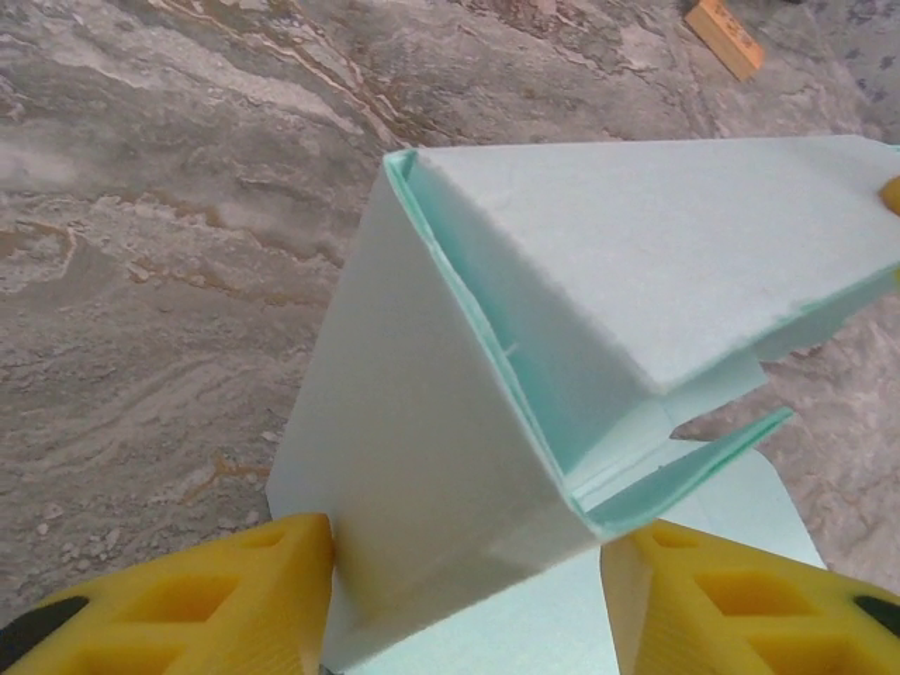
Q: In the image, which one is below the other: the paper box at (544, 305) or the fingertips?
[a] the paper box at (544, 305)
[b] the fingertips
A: [b]
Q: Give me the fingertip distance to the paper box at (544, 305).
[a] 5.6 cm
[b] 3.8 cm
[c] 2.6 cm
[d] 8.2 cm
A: [a]
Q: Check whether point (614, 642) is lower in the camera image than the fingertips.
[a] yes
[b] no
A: [a]
